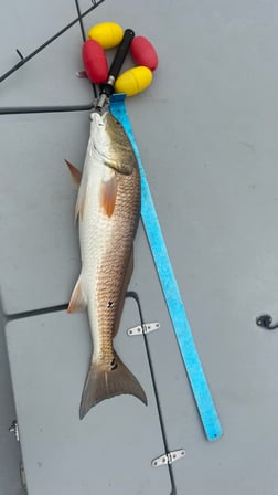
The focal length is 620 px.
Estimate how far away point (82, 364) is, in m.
1.468
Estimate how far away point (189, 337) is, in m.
1.572
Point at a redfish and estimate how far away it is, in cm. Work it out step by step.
Location: (106, 251)
Opposite edges: (104, 399), (106, 109)
Size in the image = sqrt((106 - 104)^2 + (399 - 109)^2) = 290 px
Physical size: about 69.0 cm
Depth = focal length * physical size / size in the image = 620 * 69.0 / 290 = 147.5 cm
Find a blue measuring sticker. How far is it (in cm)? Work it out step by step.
Location: (170, 290)
Opposite edges: (117, 94), (213, 439)
Size in the image = sqrt((213 - 117)^2 + (439 - 94)^2) = 358 px
Physical size: about 90.5 cm
Depth = focal length * physical size / size in the image = 620 * 90.5 / 358 = 156.7 cm
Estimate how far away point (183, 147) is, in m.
1.671
